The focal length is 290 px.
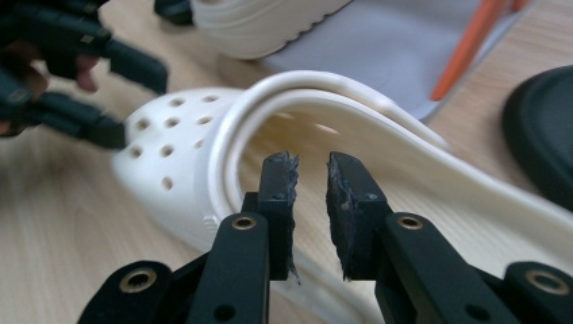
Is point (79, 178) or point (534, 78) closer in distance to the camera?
point (534, 78)

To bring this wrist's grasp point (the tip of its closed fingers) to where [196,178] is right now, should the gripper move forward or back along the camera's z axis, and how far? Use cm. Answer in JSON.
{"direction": "forward", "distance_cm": 2.3}

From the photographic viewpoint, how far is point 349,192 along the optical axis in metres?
0.080

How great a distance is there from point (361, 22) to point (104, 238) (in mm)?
275

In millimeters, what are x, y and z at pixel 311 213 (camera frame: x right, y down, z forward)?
(16, 34, 188)

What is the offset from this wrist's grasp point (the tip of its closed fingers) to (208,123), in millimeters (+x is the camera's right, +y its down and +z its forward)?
(-52, -28, 51)

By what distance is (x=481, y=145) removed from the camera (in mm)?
185

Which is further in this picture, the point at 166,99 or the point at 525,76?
the point at 525,76

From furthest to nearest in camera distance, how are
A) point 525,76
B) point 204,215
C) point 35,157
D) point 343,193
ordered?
point 35,157 → point 525,76 → point 204,215 → point 343,193

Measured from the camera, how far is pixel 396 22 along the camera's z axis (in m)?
0.249

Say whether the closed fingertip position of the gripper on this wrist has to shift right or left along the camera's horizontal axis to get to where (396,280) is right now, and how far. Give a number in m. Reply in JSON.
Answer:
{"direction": "right", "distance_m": 0.017}

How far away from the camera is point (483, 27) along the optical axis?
0.566 ft

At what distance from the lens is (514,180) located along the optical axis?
0.555 ft

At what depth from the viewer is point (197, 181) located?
13.1 cm

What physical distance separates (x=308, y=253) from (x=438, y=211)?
0.079 meters

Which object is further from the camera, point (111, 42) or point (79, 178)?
point (79, 178)

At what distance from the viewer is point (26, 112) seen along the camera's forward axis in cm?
14.0

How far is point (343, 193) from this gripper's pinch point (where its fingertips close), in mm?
29

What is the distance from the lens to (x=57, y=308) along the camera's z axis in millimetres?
196

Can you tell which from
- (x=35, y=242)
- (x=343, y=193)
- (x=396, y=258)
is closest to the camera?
(x=396, y=258)

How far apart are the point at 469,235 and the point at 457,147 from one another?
5.8 cm

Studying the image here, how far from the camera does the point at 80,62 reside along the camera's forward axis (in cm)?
19.3

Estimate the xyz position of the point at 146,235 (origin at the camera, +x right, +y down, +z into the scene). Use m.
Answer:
(-0.099, 0.053, 0.209)

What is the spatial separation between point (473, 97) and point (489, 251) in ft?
0.361

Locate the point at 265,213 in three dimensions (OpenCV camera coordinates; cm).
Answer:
(-0.5, 1.3, 7.6)

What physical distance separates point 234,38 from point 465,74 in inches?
7.10

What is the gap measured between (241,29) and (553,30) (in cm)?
23.6
